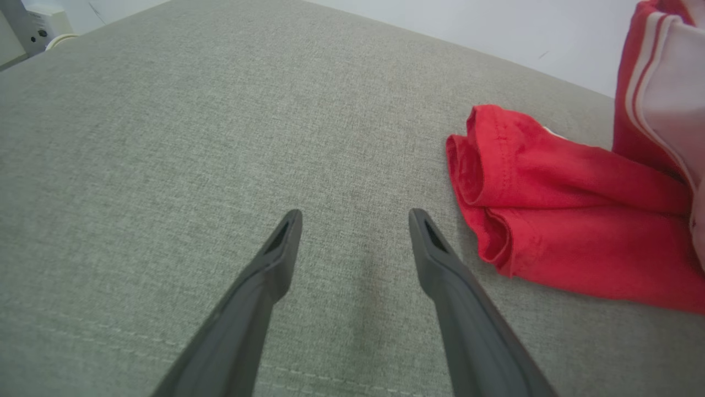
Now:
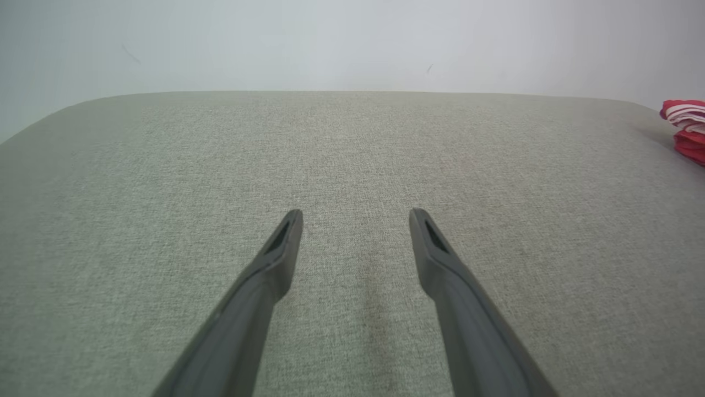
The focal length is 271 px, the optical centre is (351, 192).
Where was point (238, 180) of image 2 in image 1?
[395, 79]
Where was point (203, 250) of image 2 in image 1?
[374, 117]
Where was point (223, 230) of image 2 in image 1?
[389, 109]
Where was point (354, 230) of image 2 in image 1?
moved
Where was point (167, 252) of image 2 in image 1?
[345, 109]
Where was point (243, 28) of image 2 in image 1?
out of view
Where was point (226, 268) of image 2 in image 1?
[393, 134]
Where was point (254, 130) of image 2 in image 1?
[400, 48]
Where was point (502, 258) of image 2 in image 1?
hidden
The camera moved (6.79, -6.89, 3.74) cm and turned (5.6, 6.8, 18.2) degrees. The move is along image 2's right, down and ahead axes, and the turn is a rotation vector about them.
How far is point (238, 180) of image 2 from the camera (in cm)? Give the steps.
In image 1: (395, 79)
Lens distortion: small
Corrected for the turn = (395, 79) rotated by (-5.6, -6.8, -18.2) degrees = (330, 106)
Disparity in x = 330 − 238 = 92 px
Pixels from centre = 330 − 351 = -21 px
Depth = (focal length × move right − pixels from centre × move ahead) ÷ disparity = (271 × 6.79 − (-21) × 3.74) ÷ 92 = (1840.09 − (-78.54)) ÷ 92 = 1918.63 ÷ 92 = 20.9 cm
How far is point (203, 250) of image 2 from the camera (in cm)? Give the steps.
In image 1: (374, 117)
Lens distortion: small
Corrected for the turn = (374, 117) rotated by (-5.6, -6.8, -18.2) degrees = (322, 146)
Disparity in x = 322 − 203 = 119 px
Pixels from centre = 322 − 351 = -29 px
Depth = (focal length × move right − pixels from centre × move ahead) ÷ disparity = (271 × 6.79 − (-29) × 3.74) ÷ 119 = (1840.09 − (-108.46)) ÷ 119 = 1948.55 ÷ 119 = 16.4 cm
